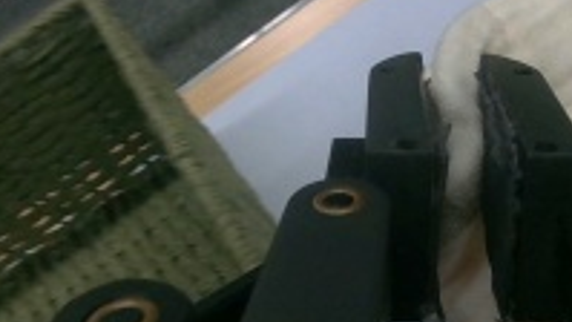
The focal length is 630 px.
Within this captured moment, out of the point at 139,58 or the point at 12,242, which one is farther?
the point at 12,242

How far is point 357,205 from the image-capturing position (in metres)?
0.077

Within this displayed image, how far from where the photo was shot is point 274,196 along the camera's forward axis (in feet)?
1.085

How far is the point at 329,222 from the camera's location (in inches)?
2.92

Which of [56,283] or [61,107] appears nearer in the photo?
[61,107]

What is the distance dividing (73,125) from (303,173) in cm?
11.1

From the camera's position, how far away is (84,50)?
28.6 cm

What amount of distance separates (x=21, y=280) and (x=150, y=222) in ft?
0.243

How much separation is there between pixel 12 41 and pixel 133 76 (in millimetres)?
65

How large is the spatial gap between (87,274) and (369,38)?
7.68 inches

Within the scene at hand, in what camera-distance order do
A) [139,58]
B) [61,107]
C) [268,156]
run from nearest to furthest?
[139,58] < [61,107] < [268,156]

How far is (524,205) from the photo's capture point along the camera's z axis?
3.09 inches

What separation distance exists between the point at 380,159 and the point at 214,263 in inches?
9.77

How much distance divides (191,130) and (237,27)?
1.131 metres

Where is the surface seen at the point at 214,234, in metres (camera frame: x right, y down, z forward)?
(-0.034, 0.036, 0.330)

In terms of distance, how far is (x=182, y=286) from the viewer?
322 millimetres

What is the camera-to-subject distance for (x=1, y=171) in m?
0.314

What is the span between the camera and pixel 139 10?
1473mm

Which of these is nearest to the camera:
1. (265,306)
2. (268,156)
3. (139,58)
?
(265,306)

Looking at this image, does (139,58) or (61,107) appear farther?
(61,107)

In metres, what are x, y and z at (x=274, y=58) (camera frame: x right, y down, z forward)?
(-0.006, -0.064, 0.396)

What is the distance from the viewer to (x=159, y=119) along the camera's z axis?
223 mm

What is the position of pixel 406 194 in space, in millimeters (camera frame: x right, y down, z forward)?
(16, 4, 83)
